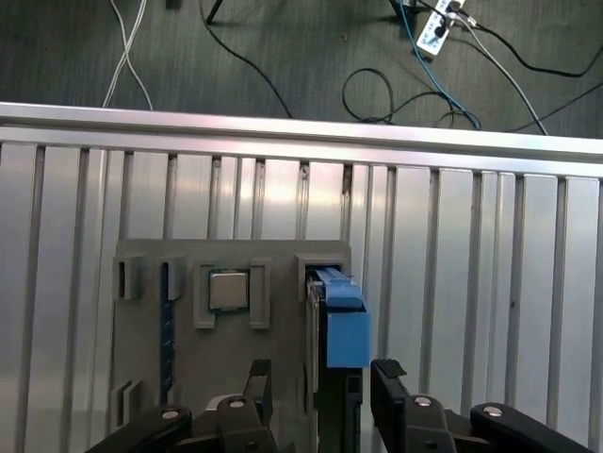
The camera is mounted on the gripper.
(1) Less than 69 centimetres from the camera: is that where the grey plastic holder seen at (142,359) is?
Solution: yes
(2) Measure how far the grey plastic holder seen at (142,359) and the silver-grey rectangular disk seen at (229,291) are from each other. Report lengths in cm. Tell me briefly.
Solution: Roughly 10.0 centimetres in a straight line.
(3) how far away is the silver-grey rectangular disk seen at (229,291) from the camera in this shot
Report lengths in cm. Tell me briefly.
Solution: Depth: 31.9 centimetres.
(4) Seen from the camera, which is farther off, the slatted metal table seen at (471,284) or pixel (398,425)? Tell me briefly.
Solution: The slatted metal table seen at (471,284) sits farther back.
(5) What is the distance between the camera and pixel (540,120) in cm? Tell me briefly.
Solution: About 120.8 centimetres.
